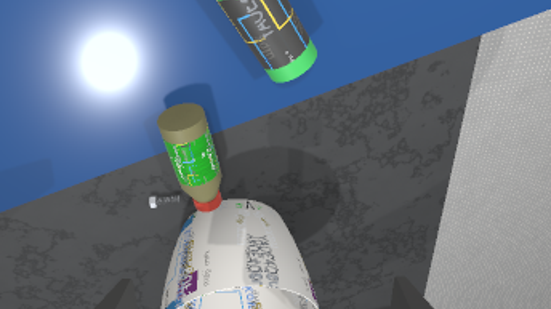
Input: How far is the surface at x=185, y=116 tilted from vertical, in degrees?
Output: 0
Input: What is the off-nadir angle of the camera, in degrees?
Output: 40
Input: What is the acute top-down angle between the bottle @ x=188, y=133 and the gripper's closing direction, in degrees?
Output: 83
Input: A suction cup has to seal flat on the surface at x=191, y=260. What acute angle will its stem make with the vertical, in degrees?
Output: 84
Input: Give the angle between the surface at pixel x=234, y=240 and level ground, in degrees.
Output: 83
